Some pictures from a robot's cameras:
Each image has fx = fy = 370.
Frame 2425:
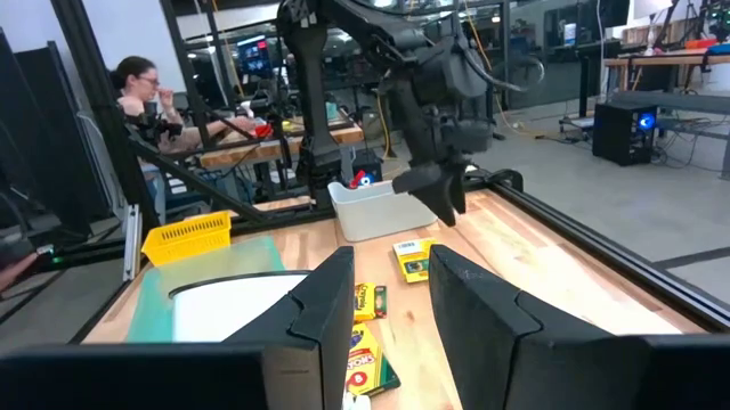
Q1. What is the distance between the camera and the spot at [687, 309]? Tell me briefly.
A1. Approximately 0.39 m.

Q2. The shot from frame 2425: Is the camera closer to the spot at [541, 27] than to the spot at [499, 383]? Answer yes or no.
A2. no

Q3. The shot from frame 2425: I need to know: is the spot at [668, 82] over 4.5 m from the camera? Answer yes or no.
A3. no

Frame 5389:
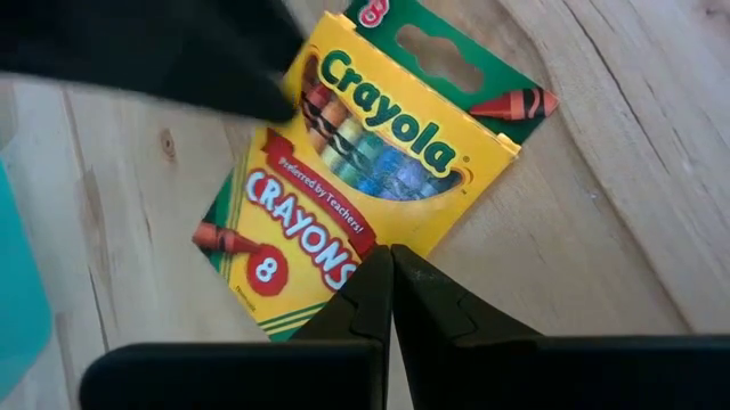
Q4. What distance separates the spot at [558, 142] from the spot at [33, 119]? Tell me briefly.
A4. About 0.28 m, straight-line.

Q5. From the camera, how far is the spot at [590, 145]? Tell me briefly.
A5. About 0.09 m from the camera.

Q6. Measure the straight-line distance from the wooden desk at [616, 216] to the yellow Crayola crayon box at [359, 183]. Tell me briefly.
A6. About 0.07 m apart.

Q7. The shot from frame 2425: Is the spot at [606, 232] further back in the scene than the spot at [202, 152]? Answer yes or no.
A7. yes

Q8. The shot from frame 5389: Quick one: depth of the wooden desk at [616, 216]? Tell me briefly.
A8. Estimated at 0.09 m.

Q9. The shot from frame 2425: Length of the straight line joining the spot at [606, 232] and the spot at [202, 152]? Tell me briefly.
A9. Roughly 2.26 m in a straight line.

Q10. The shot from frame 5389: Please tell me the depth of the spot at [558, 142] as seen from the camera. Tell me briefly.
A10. About 0.10 m.

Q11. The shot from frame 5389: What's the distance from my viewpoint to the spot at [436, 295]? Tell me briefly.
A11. Depth: 0.07 m.

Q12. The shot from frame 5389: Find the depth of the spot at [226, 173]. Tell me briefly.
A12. Roughly 0.15 m from the viewpoint.

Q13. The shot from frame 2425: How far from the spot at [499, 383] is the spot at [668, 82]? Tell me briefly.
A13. Best guess: 4.38 m.

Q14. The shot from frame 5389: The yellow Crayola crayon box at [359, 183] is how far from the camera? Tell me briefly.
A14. Roughly 0.11 m from the viewpoint.

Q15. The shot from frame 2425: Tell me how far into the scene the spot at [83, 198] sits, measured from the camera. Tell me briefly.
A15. That's 3.43 m.

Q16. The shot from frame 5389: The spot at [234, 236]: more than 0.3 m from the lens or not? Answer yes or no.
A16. no

